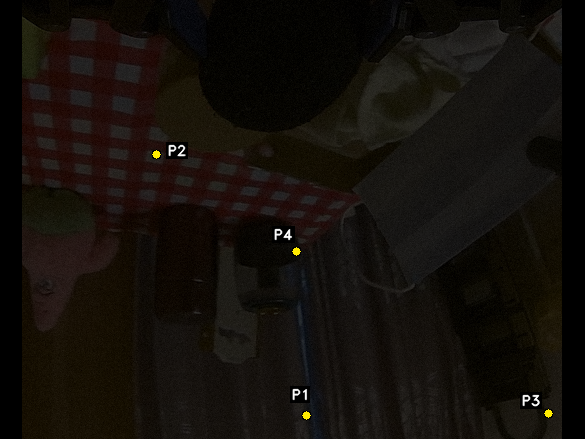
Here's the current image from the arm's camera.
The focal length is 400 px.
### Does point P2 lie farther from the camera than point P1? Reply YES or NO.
NO

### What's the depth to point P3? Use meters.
1.68 m

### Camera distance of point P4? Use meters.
0.76 m

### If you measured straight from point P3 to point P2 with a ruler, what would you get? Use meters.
2.28 m

